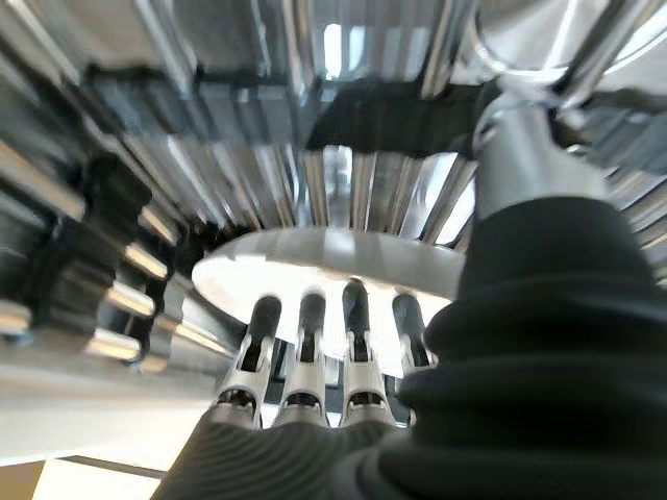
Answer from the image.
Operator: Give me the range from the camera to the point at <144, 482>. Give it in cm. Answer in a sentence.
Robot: The depth of the point at <144, 482> is 36.8cm.
